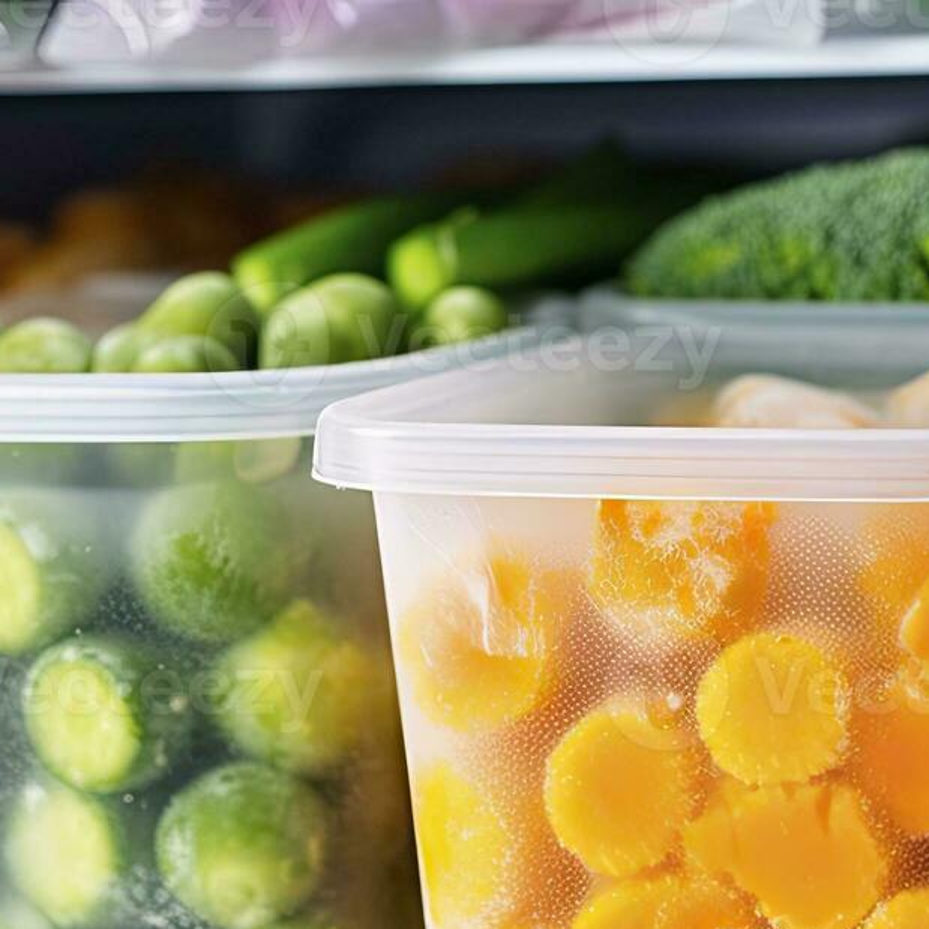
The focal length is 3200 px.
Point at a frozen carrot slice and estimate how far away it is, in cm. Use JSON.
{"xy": [793, 854], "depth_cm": 50.4}
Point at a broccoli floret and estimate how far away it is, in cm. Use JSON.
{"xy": [848, 228], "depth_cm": 63.6}
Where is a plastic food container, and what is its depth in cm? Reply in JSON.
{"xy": [802, 728], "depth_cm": 50.2}
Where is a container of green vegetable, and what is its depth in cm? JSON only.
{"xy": [80, 671], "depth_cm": 55.1}
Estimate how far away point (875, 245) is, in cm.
63.1
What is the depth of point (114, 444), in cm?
54.4
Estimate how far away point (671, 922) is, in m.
0.51
